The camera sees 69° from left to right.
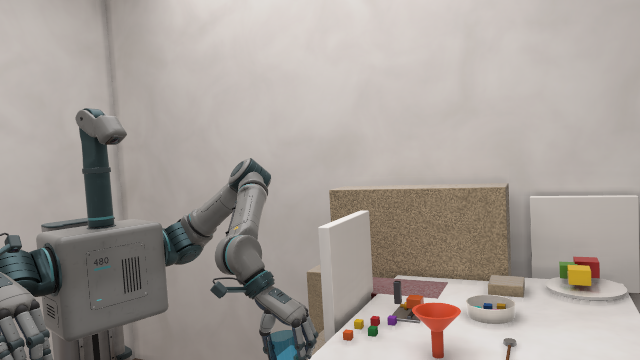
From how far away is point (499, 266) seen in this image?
184.4cm

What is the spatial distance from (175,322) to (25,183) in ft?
3.929

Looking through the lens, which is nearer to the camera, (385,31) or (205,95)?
(385,31)

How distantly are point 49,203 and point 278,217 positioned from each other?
1302 millimetres

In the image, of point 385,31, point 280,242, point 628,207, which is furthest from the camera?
point 280,242

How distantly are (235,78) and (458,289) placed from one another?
1630 millimetres

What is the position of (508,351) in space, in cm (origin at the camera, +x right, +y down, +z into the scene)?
(49.6, 45.2, 122.1)

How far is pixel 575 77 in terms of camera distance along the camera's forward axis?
6.188 feet

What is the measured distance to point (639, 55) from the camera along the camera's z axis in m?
1.788

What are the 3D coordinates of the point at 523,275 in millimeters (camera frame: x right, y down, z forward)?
(892, 419, 2033)

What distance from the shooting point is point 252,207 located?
40.73 inches

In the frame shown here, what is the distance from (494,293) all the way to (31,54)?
262.2 cm

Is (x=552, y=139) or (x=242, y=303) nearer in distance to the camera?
(x=552, y=139)

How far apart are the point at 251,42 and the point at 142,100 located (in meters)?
0.869

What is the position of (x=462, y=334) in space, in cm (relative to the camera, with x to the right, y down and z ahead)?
(41.9, 45.5, 136.5)

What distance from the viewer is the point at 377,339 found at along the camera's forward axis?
53.70 inches

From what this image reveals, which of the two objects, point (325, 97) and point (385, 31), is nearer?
point (385, 31)

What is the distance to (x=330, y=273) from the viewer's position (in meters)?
1.477

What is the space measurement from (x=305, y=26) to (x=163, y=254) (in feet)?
5.130

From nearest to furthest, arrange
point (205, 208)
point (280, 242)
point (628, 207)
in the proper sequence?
point (205, 208), point (628, 207), point (280, 242)

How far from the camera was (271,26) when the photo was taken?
2473 millimetres

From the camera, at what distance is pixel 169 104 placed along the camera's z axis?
9.255 ft

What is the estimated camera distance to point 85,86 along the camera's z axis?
2842mm
